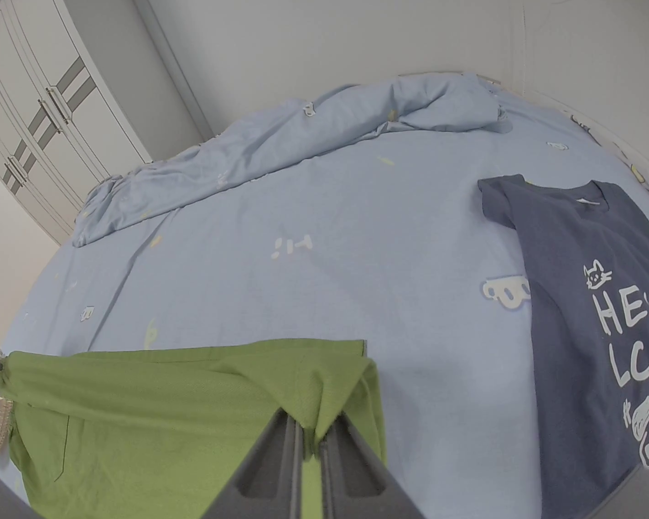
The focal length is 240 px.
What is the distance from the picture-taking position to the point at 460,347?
0.155m

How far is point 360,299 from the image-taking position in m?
0.204

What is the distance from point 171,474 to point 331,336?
177 mm

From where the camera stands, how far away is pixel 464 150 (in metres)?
0.359

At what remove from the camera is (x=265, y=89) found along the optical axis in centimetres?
116.4

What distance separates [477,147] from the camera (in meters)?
0.362

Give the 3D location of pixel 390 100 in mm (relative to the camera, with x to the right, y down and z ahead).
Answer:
(143, -338, 451)

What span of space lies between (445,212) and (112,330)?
46.8cm

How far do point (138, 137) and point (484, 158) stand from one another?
1.286m

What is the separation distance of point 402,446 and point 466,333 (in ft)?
0.312

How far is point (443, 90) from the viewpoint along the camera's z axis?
432 mm

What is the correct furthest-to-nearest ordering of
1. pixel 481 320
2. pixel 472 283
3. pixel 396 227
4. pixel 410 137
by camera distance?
pixel 410 137
pixel 396 227
pixel 472 283
pixel 481 320

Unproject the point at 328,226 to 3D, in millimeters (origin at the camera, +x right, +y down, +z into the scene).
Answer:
(5, -39, 286)

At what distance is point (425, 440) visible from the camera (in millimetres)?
118

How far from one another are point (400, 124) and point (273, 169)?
0.932 ft

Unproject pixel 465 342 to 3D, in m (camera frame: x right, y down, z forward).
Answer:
(0.107, 0.060, 0.157)

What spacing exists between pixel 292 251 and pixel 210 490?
24.0 centimetres

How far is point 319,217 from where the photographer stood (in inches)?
11.91

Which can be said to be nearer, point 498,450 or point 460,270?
point 498,450

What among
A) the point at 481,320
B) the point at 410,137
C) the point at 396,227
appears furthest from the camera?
the point at 410,137

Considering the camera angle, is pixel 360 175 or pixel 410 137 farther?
pixel 410 137

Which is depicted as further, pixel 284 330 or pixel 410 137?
pixel 410 137

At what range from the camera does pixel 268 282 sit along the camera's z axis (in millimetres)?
243
